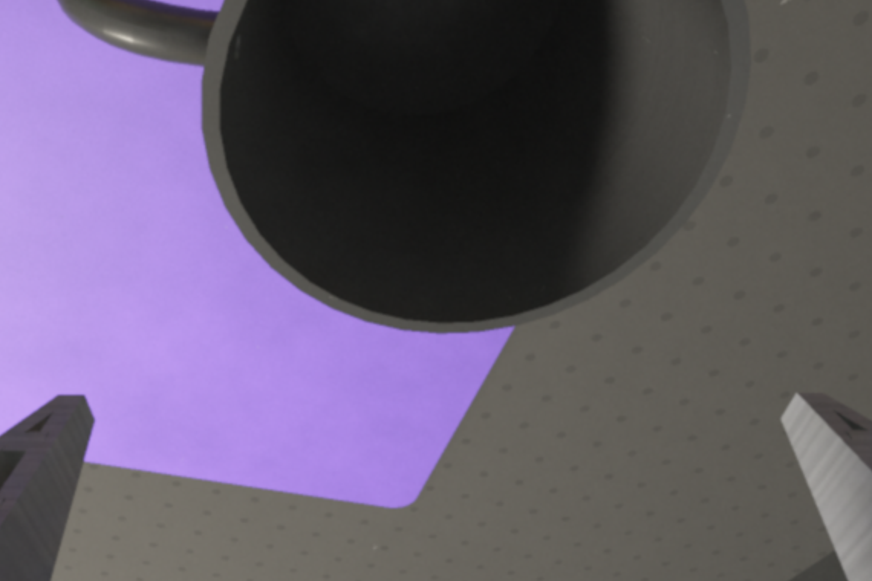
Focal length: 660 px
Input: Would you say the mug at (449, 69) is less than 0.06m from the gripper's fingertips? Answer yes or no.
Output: no
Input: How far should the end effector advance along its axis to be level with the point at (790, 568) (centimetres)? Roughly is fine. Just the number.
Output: 14
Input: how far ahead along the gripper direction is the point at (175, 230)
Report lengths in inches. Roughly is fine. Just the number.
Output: 5
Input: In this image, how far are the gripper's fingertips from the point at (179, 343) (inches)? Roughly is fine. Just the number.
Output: 8
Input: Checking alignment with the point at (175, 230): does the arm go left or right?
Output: left
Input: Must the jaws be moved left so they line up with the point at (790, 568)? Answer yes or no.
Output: no
